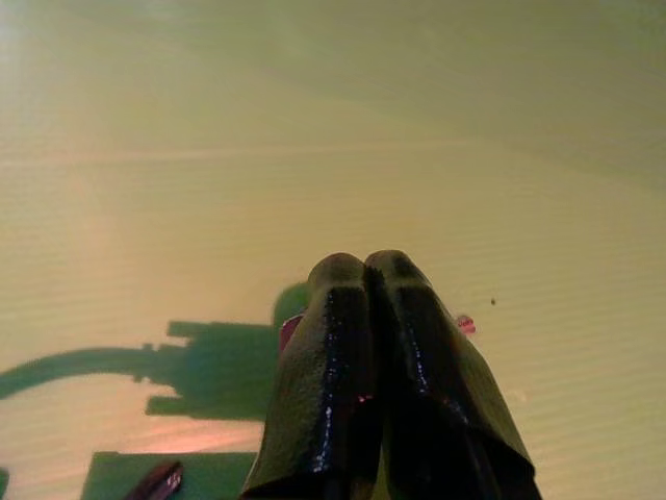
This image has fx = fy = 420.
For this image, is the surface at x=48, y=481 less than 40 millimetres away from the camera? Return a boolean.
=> False
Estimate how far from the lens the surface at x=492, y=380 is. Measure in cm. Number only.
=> 6.7
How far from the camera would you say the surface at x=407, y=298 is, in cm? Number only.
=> 7.2
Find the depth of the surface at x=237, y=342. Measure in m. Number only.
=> 0.130
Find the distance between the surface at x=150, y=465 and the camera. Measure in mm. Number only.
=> 108
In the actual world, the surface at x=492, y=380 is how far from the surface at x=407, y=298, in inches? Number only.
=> 0.7
